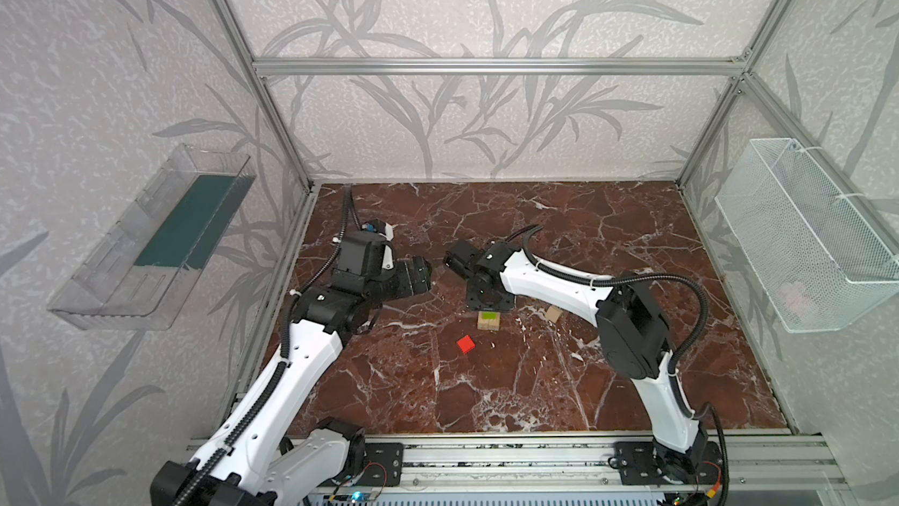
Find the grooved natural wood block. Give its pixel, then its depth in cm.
(486, 320), 91.3 cm
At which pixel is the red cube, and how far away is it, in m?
(466, 343), 0.898 m
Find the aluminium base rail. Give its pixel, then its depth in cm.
(518, 462), 76.6 cm
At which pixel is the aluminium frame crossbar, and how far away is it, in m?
(260, 67), 0.956 m
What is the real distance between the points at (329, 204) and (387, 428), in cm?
66.3
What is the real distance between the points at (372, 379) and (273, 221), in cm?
54.7
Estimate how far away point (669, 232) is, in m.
1.122
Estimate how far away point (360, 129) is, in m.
1.138
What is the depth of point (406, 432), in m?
0.791
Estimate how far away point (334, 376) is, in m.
0.866
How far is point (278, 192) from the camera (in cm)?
113.7
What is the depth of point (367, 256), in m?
0.589
